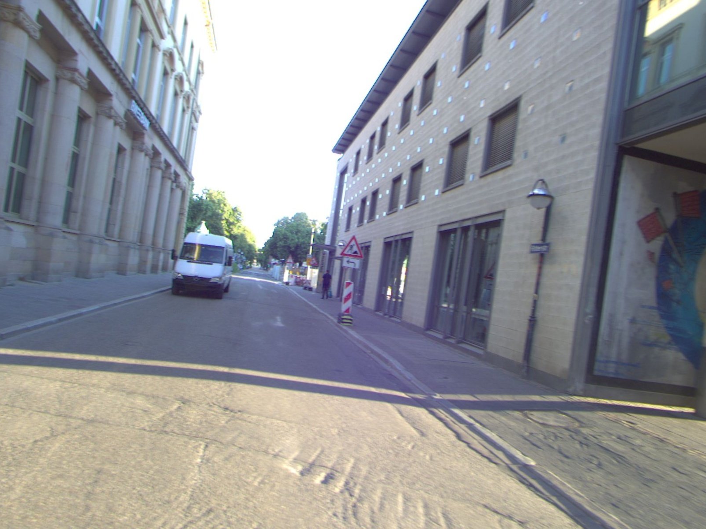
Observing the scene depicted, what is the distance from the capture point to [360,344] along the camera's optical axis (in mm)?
11348

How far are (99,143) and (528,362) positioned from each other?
1514 centimetres

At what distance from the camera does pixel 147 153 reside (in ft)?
66.0

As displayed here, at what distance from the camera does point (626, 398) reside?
767 centimetres

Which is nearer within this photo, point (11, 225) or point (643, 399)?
point (643, 399)

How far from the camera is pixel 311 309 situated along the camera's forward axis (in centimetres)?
2023

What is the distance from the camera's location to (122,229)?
63.4 ft

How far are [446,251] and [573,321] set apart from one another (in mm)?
6496

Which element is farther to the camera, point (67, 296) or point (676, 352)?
point (67, 296)

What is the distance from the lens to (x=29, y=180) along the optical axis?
11689 millimetres

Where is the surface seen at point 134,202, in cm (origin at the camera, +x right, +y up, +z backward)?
(-998, 272, -1953)

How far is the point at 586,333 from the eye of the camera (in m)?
7.49

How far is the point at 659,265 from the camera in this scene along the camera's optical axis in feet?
25.7

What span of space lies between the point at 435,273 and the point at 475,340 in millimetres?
2538

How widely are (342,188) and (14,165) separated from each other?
24927 millimetres

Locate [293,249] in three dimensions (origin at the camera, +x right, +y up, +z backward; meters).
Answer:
(-10.42, 2.45, -75.89)

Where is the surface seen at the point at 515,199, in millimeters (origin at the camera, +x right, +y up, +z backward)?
(3624, 1402, -9966)

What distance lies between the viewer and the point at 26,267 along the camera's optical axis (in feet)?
37.6

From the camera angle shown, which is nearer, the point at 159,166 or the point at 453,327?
the point at 453,327

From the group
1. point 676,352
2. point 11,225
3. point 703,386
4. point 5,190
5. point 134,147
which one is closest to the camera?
point 703,386

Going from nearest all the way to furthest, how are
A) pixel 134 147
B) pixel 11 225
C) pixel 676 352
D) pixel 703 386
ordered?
pixel 703 386 < pixel 676 352 < pixel 11 225 < pixel 134 147

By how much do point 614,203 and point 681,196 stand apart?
137cm

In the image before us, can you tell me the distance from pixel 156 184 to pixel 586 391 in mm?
22129
